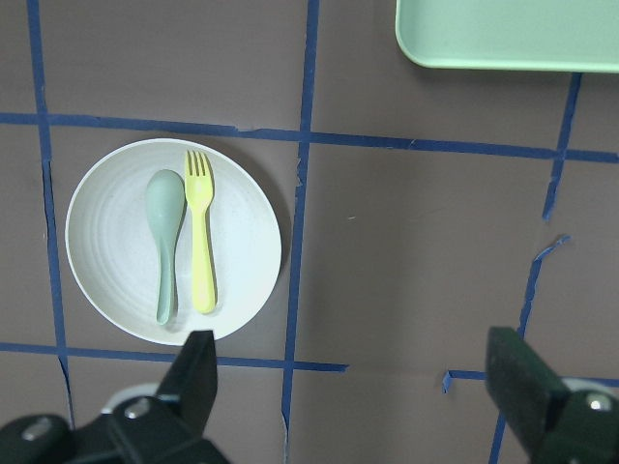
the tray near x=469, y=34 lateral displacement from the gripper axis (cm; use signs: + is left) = -11.4
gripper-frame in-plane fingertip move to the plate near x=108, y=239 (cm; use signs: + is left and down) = [21.7, 2.6]
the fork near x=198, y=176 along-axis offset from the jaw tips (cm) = 26.4
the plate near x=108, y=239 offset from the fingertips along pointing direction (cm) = 26.7
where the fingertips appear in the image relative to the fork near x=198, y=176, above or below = below
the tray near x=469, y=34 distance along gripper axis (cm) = 27.1
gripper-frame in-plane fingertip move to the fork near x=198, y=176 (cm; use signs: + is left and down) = [12.6, -3.4]
